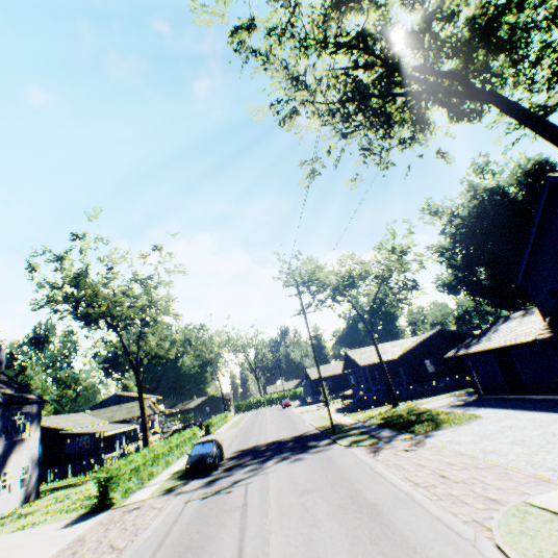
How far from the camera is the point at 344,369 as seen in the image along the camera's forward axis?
50.8 meters

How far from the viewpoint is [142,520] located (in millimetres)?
13812

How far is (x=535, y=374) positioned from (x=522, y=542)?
19639mm

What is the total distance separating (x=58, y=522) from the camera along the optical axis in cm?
1651

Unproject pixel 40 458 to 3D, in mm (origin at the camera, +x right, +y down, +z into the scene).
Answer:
(-18934, 14162, 26112)

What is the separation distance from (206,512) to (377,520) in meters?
7.07

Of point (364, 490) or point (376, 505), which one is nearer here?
point (376, 505)

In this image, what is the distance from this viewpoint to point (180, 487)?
18285 mm

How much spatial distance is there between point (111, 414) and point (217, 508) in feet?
142

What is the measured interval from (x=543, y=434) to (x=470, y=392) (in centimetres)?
1909

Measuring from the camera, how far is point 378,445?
717 inches

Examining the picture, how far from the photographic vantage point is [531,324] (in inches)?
922

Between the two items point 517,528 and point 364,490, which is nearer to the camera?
point 517,528

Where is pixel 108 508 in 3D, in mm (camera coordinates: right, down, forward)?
(-8749, 11722, 17156)

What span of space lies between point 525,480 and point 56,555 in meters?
15.6

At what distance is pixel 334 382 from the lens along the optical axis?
6794 centimetres

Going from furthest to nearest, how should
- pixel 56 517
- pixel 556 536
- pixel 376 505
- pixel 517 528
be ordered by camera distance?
pixel 56 517
pixel 376 505
pixel 517 528
pixel 556 536

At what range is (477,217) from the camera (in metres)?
47.8

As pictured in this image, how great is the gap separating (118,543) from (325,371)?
60801 millimetres

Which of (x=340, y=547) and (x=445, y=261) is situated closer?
(x=340, y=547)

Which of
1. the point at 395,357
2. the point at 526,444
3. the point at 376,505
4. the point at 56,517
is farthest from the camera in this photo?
the point at 395,357

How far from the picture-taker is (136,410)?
160ft

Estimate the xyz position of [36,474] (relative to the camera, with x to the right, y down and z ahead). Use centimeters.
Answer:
(-1879, 1509, 2562)
